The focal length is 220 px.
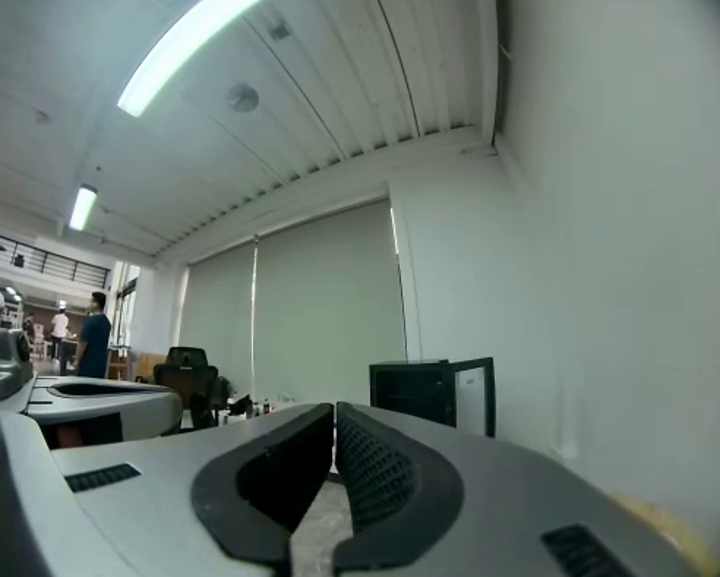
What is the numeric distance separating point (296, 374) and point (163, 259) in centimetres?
369.6

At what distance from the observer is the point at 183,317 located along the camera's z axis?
3.06m

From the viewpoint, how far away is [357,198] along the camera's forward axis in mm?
2195

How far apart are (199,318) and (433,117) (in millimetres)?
3939

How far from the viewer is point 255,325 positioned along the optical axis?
244.9 centimetres

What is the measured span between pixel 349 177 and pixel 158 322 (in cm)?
407.9

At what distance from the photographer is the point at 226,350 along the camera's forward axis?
256.1cm

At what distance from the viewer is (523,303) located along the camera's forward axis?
1.43m

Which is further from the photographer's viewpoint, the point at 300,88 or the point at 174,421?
the point at 300,88

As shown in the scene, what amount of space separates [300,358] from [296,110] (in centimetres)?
230.5

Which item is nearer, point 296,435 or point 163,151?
point 296,435

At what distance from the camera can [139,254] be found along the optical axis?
3.19 metres

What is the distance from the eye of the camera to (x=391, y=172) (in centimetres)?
202.4

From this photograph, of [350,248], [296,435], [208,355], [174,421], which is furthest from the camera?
[208,355]

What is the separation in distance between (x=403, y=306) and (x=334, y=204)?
4.273ft

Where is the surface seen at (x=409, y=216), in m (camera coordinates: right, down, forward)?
(0.434, -0.629, 1.881)

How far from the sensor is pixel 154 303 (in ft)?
10.69

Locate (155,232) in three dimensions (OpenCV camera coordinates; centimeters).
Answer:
(-340.2, -98.1, 276.0)

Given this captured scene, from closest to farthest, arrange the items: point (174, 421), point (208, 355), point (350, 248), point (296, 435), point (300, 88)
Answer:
point (296, 435)
point (174, 421)
point (300, 88)
point (350, 248)
point (208, 355)

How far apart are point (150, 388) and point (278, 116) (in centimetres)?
216.6

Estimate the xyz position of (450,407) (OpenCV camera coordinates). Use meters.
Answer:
(0.410, 0.525, 0.894)

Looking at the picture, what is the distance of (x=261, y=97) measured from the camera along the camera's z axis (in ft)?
4.34
